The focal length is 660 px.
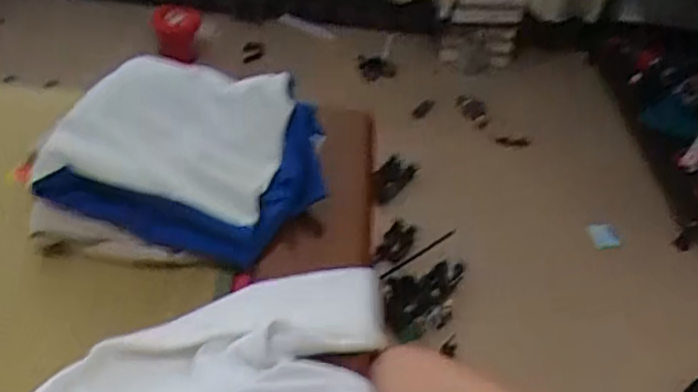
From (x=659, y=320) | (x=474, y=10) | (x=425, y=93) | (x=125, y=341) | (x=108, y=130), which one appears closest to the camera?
(x=125, y=341)

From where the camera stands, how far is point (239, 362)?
0.54 meters

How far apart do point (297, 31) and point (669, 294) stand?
1.13 meters

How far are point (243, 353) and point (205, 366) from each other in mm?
33

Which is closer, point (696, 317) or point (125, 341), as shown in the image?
point (125, 341)

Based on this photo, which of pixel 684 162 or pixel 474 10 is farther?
pixel 474 10

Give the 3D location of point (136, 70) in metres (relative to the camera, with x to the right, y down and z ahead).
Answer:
(-0.222, -0.131, 0.684)

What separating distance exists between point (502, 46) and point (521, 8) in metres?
0.12

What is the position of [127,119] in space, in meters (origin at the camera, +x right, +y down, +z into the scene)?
(-0.219, -0.076, 0.647)

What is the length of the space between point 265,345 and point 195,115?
26.3 cm

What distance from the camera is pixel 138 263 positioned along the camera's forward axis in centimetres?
66.7

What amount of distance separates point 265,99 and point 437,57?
1.27m

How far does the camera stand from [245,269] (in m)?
0.67

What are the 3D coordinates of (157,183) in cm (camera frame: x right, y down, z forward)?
(-18.4, -1.2, 62.8)

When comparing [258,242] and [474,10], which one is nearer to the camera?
[258,242]

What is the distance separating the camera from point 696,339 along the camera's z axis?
4.789 feet

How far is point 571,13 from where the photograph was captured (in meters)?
1.97

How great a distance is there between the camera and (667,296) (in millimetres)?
1455

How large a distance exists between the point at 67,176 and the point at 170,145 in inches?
3.98

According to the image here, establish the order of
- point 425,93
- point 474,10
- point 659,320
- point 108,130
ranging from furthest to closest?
1. point 425,93
2. point 474,10
3. point 659,320
4. point 108,130

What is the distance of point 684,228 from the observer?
57.11 inches

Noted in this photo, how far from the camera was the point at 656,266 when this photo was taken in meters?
1.46

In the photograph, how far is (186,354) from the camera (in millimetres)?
555
